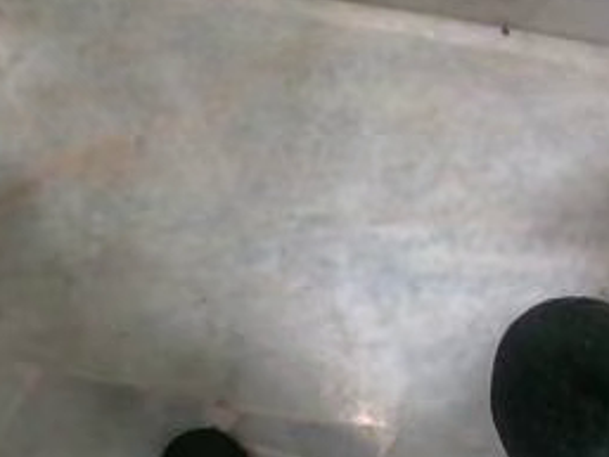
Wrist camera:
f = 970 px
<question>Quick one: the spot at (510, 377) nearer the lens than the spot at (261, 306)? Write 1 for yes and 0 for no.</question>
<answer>1</answer>
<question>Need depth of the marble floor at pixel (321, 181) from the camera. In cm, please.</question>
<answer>68.9 cm</answer>
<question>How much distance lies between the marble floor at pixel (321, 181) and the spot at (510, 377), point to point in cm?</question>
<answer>58.7 cm</answer>
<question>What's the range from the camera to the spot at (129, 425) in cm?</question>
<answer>65.2 cm</answer>
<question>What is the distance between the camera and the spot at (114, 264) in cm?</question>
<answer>66.5 cm</answer>
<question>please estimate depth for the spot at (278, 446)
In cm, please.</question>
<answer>66.4 cm</answer>
